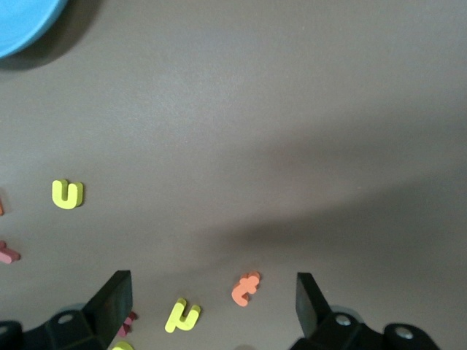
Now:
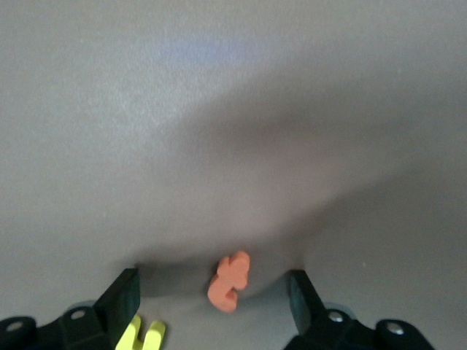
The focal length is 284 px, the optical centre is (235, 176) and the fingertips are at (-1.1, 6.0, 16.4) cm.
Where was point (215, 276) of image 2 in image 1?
[237, 283]
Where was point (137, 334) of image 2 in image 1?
[183, 311]
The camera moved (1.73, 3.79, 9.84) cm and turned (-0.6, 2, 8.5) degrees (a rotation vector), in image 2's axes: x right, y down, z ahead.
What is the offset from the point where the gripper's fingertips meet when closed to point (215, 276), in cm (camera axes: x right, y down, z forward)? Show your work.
In image 1: (237, 283)
Lens distortion: small
Without the rotation = (237, 283) rotated by (0.6, -2, -8.5) degrees = (243, 279)
Disparity in x = 243 - 215 = 28 px
Pixels from centre = 243 - 235 = 8 px
Depth = (focal length × move right - pixels from centre × move ahead) / disparity = (284 × 1.73 - 8 × 9.84) / 28 = (491.32 - 78.72) / 28 = 412.6 / 28 = 14.7 cm
Right of the camera = (x - centre x) × depth / focal length = (215 - 235) × 14.7 / 284 = -1.0 cm
Down from the camera = (y - centre y) × depth / focal length = (276 - 176) × 14.7 / 284 = 5.2 cm
From the fingertips = (right, down, depth) - fingertips = (-1.0, 5.2, 14.7) - (-1.1, 6.0, 16.4) = (0.1, -0.8, -1.7) cm
Between the fingers? yes
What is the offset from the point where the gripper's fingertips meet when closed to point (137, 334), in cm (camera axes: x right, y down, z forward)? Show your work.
In image 1: (183, 311)
Lens distortion: small
Without the rotation = (183, 311) rotated by (0.6, -2, -8.5) degrees = (193, 315)
Disparity in x = 193 - 137 = 56 px
Pixels from centre = 193 - 235 = -42 px
Depth = (focal length × move right - pixels from centre × move ahead) / disparity = (284 × 1.73 - (-42) × 9.84) / 56 = (491.32 - (-413.28)) / 56 = 904.6 / 56 = 16.2 cm
Right of the camera ≈ -5.6 cm
Down from the camera ≈ 9.2 cm
From the fingertips = (right, down, depth) - fingertips = (-5.6, 9.2, 16.2) - (-1.1, 6.0, 16.4) = (-4.5, 3.2, -0.2) cm
Between the fingers? no
